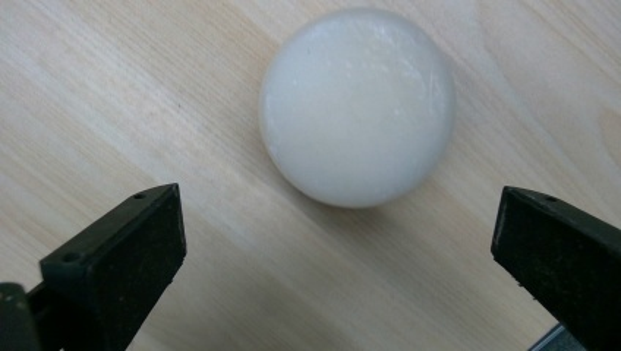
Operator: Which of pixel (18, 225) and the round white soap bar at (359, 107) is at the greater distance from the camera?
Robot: Pixel (18, 225)
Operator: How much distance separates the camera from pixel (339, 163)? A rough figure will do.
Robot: 0.10 m
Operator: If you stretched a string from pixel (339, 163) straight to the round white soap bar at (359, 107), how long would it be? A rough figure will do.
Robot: 0.02 m
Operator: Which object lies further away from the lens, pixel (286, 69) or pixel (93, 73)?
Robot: Pixel (93, 73)
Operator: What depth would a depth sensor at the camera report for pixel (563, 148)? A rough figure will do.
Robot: 0.13 m
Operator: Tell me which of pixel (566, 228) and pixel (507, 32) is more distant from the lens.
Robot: Pixel (507, 32)
